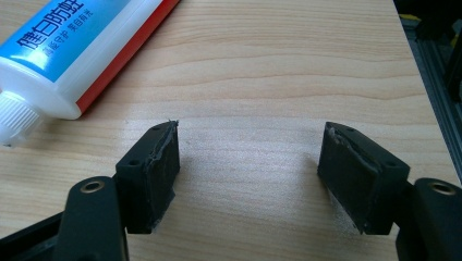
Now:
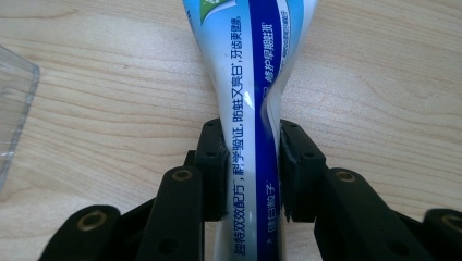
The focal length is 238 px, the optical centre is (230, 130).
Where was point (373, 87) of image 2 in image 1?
out of view
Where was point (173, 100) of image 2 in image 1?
out of view
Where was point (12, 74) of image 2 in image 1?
out of view
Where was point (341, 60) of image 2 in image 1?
out of view
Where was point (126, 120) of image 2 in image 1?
out of view
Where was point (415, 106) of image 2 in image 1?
out of view
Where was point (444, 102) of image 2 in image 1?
out of view
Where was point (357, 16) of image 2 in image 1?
out of view
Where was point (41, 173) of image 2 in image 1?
out of view
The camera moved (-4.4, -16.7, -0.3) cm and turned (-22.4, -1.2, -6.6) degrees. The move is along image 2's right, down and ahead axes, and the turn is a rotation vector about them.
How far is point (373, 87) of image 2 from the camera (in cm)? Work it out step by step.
Match in image 1: out of view, so can't triangulate
Estimated depth ≈ 12.6 cm
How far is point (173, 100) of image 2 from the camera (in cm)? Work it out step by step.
Match in image 1: out of view, so can't triangulate
Estimated depth ≈ 12.4 cm
